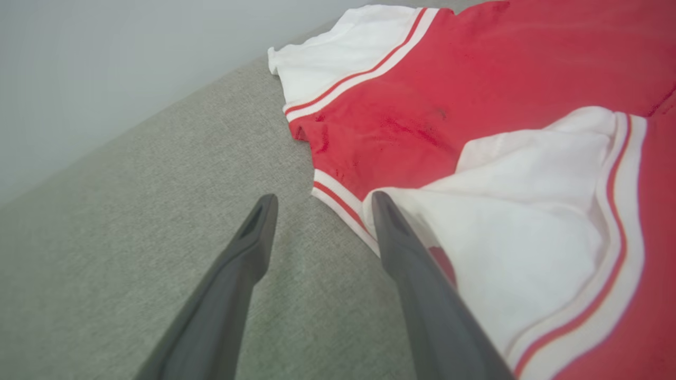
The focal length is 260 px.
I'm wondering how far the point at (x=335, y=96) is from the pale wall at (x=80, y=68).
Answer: 35.8 cm
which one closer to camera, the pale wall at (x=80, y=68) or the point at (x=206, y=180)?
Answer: The point at (x=206, y=180)
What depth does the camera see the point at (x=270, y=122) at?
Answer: 20.2 cm
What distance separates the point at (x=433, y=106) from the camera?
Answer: 17.6 cm
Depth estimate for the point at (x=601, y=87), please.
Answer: 16.2 cm
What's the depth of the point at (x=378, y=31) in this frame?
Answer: 23.7 cm
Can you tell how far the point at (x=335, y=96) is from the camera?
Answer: 19.2 cm
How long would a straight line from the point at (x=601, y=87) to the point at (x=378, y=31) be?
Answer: 17.3 cm
